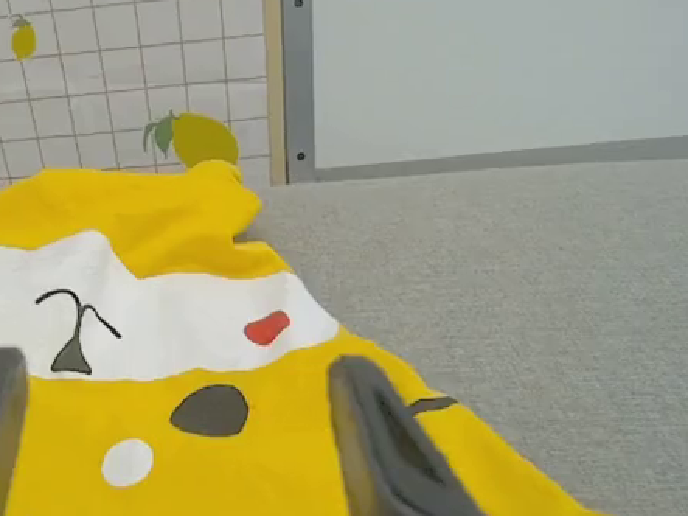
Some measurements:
Input: What distance is the spot at (148, 229) from the camera at (cm)? Format: JSON
Output: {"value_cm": 35.3}
Input: If I drew a straight line from the spot at (614, 257) to the spot at (609, 64), how long would it be (cm)? Format: JSON
Output: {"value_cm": 90.0}
Input: Camera distance of the spot at (154, 153) (cm)? Format: JSON
Output: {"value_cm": 96.6}
Input: Compare the spot at (188, 476) with the spot at (309, 163): which one is closer to the camera? Format: JSON
Output: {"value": "spot at (188, 476)"}
Input: Who's closer to the camera, the spot at (614, 257) or the spot at (609, 64)? Format: JSON
Output: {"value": "spot at (614, 257)"}
Input: Need depth of the spot at (225, 362) from the camera. Use cm. Format: JSON
Output: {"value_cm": 29.0}
Input: Distance of the spot at (154, 153) relative to the spot at (225, 362) (cm)? Format: JSON
Output: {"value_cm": 72.5}
